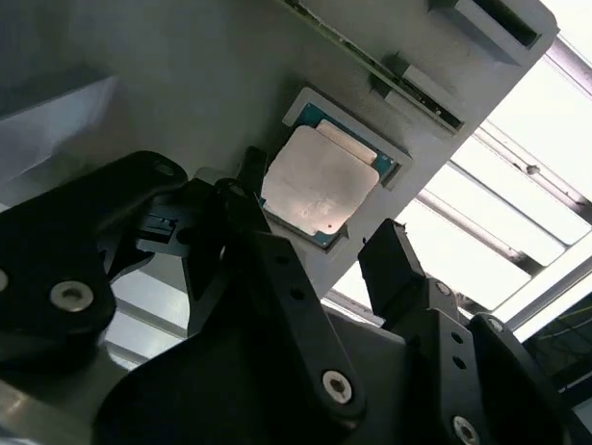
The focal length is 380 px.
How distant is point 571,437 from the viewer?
0.079 m

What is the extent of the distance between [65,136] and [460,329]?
0.501 ft

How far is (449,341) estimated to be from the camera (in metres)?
0.088

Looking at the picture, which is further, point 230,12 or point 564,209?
point 564,209

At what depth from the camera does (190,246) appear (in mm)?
108

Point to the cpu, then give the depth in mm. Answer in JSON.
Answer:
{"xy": [322, 181], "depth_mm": 166}

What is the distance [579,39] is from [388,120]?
8.4 cm

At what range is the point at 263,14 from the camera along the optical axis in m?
0.147

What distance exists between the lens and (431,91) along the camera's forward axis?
0.140 meters

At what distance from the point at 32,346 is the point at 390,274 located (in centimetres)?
10.4

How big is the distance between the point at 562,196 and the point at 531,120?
1.89 inches

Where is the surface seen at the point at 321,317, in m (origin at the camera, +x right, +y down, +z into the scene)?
(0.005, 0.019, 0.076)

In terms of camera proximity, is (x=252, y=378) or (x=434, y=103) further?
(x=434, y=103)

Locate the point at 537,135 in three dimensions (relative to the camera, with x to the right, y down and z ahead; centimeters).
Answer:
(11.3, -4.1, 17.6)

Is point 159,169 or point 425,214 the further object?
point 425,214

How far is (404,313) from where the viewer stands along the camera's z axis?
0.383 ft

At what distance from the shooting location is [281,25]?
14.9 cm

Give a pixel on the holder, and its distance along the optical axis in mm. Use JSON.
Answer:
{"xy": [396, 172], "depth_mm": 166}

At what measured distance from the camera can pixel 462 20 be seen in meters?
0.134
